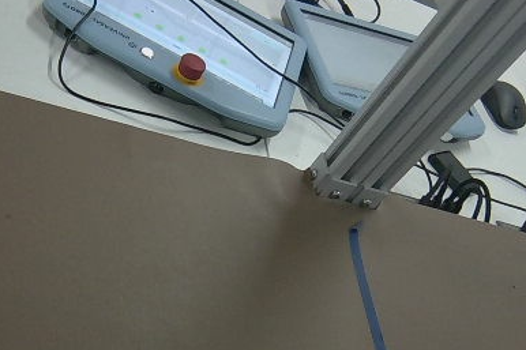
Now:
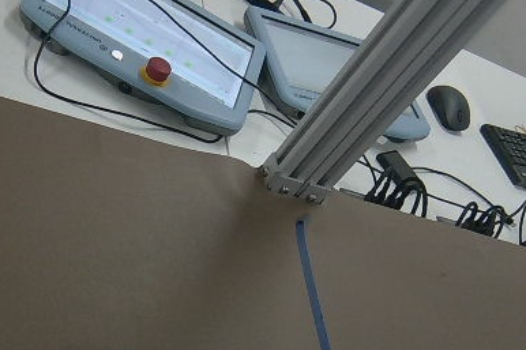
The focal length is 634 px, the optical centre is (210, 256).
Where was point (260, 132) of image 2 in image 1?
[303, 133]
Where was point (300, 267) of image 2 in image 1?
[356, 281]
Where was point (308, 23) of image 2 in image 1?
[351, 18]
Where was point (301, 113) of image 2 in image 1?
[348, 112]
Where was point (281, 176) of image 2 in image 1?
[331, 179]
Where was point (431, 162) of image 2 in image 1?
[486, 163]
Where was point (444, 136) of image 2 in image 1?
[499, 135]
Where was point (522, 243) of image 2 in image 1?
out of view
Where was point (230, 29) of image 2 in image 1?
[269, 24]
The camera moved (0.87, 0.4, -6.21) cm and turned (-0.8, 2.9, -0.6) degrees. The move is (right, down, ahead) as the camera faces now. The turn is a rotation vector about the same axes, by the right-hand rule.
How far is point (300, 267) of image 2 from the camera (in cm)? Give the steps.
Same point in image 1: (356, 281)
Lens distortion: small
Without the rotation = (356, 281) rotated by (0.8, -2.9, 0.6) degrees = (322, 273)
Parallax in x = 322 - 300 = 22 px
Pixels from centre = 322 - 210 = 112 px
Depth = (focal length * move right - pixels from centre * move ahead) / parallax = (634 * 0.87 - 112 * (-6.21)) / 22 = (551.58 - (-695.52)) / 22 = 1247.1 / 22 = 56.7 cm
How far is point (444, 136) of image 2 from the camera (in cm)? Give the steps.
Same point in image 1: (499, 135)
Lens distortion: small
Without the rotation = (499, 135) rotated by (0.8, -2.9, 0.6) degrees = (463, 131)
Parallax in x = 463 - 444 = 19 px
Pixels from centre = 463 - 210 = 253 px
Depth = (focal length * move right - pixels from centre * move ahead) / parallax = (634 * 0.87 - 253 * (-6.21)) / 19 = (551.58 - (-1571.13)) / 19 = 2122.71 / 19 = 111.7 cm
